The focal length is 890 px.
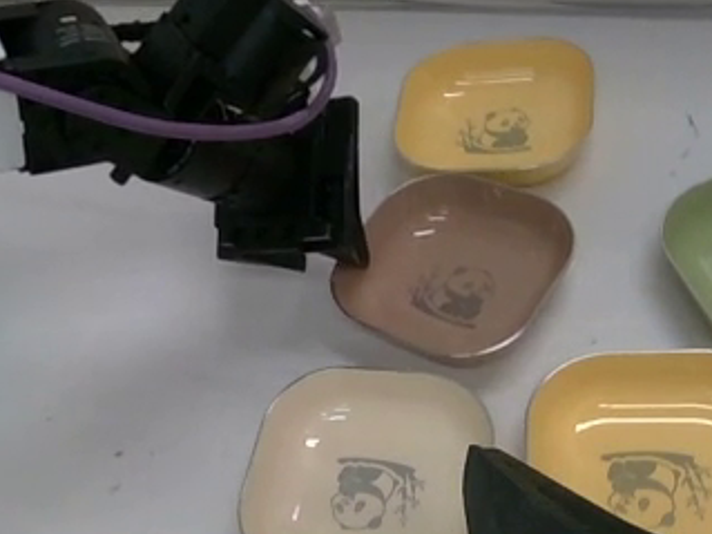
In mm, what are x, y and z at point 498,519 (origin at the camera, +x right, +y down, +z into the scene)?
(21, 37, 131)

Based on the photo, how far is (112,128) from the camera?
421mm

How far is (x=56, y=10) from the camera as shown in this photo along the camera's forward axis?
436 millimetres

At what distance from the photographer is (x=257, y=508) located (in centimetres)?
53.2

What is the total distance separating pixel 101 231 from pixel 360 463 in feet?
1.074

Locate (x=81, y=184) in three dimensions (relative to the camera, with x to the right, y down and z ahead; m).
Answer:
(-0.248, -0.075, 0.784)

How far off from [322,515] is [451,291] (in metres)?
0.181

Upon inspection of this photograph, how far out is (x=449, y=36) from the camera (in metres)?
0.810

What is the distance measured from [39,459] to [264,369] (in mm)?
174

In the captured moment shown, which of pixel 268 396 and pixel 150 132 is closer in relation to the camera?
pixel 150 132

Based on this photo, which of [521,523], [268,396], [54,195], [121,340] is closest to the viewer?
[521,523]

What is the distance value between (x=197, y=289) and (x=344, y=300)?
13.4 centimetres

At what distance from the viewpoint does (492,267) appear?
0.627 m

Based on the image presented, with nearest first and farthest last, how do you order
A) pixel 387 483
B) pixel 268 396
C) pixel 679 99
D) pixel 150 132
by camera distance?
pixel 150 132, pixel 387 483, pixel 268 396, pixel 679 99

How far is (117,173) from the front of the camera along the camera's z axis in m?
0.450

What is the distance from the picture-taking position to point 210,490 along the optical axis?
0.557 m

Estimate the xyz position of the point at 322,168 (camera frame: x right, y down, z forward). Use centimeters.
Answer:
(-2.2, -5.9, 55.2)

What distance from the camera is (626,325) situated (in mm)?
584

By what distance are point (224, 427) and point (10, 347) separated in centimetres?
21.0

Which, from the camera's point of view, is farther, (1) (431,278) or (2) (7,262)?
(2) (7,262)

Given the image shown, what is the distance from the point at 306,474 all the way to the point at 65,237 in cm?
33.0

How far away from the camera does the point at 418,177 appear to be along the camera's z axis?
0.646 metres

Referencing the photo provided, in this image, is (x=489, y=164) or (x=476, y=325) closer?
(x=476, y=325)
